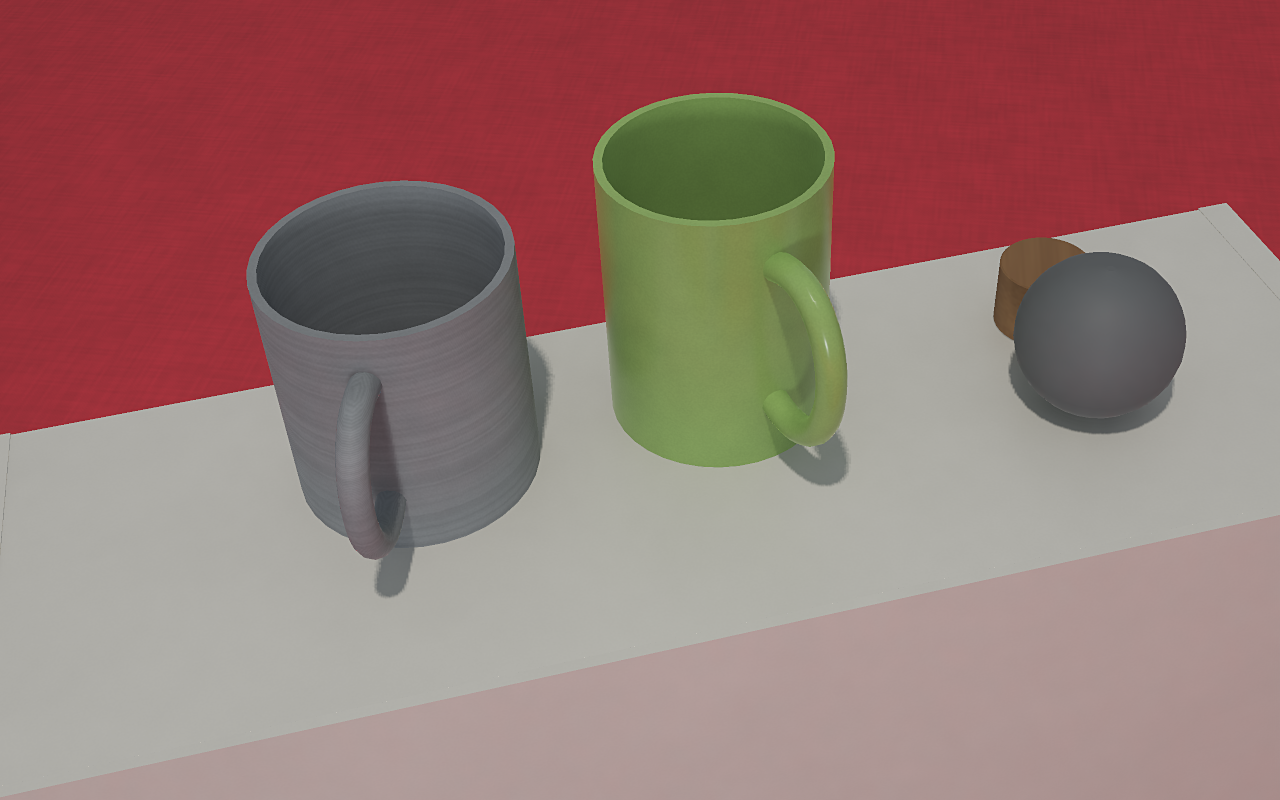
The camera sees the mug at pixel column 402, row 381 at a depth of 18.8 in.
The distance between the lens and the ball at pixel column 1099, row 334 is 20.4 in.
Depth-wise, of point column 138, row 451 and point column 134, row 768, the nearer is point column 134, row 768.
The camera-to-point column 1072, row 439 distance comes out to 21.6 in.
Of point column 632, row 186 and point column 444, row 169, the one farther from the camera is point column 444, row 169.
